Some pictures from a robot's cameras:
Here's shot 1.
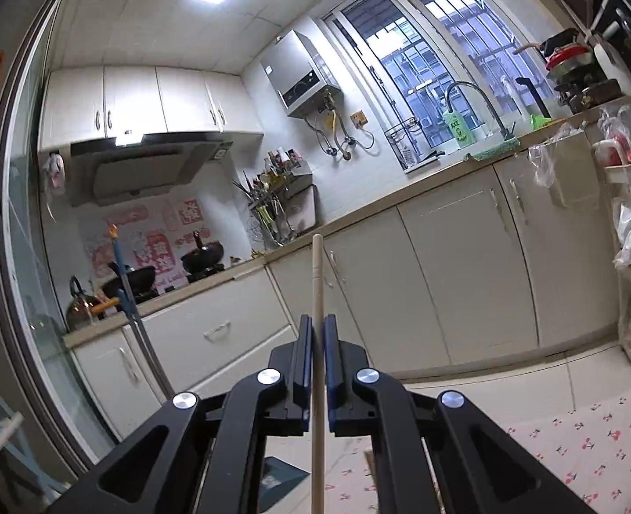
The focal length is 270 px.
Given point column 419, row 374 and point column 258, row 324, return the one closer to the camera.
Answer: point column 419, row 374
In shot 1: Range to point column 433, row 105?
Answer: approx. 1.25 m
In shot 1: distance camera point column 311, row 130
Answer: approx. 1.62 m
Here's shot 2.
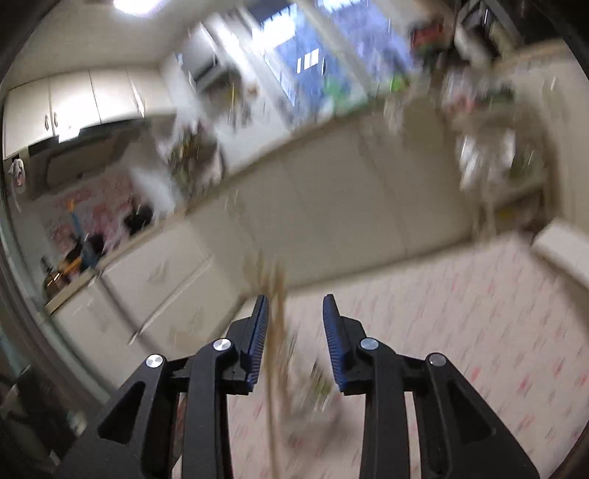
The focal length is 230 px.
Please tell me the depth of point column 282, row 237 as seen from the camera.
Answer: approx. 1.20 m
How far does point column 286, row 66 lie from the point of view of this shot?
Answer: approx. 1.27 m
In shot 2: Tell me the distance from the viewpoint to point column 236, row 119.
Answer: approx. 1.46 m
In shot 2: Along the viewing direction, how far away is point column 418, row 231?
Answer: approx. 0.94 m
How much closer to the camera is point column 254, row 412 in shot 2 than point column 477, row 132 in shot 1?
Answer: 0.88 m
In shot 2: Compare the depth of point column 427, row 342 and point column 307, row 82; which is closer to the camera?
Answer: point column 427, row 342
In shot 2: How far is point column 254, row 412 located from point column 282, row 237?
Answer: approx. 0.99 m
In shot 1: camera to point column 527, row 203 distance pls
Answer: approx. 0.62 m
